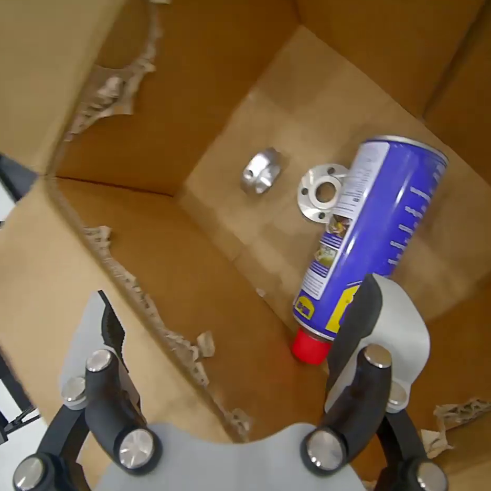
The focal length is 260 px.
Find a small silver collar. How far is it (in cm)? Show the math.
Location: (261, 169)
Edges: (249, 190), (276, 150)
Apparent span = sqrt((276 - 249)^2 + (190 - 150)^2) = 48 px
True span ≈ 4.9 cm
Distance = focal length * true span / apparent span = 260 * 4.9 / 48 = 26.5 cm
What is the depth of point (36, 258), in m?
0.189
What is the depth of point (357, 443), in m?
0.061
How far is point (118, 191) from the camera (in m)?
0.242
